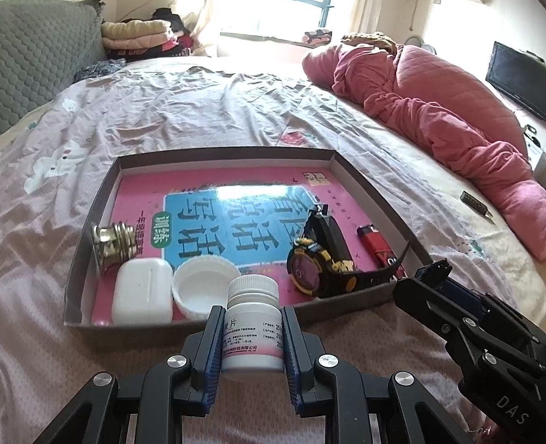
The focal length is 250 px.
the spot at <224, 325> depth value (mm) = 101
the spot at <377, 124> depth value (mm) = 715
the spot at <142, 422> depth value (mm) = 43
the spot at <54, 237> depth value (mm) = 184
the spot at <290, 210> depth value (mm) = 273
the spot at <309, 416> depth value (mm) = 61
